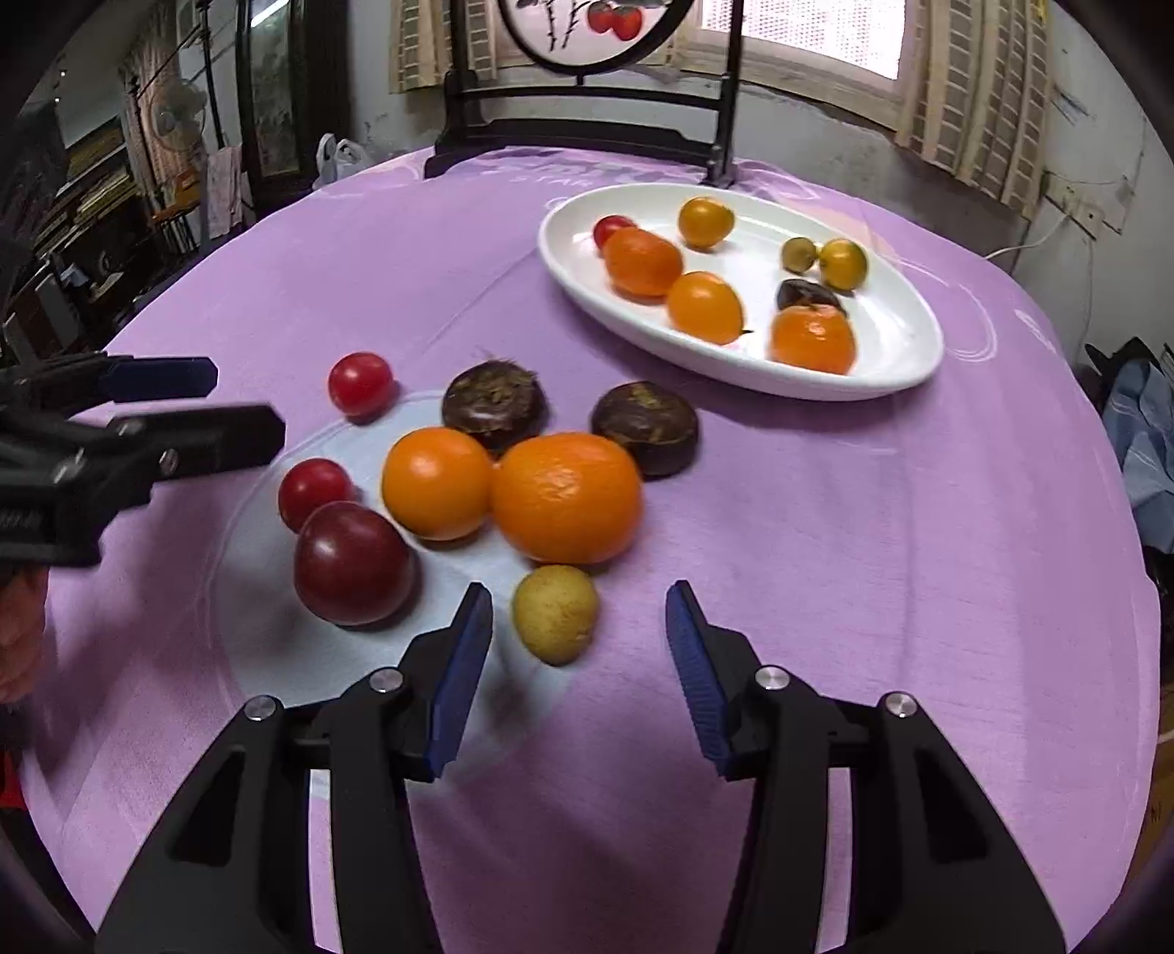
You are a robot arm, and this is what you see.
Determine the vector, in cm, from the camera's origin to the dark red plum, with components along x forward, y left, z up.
(10.9, 6.1, -2.2)
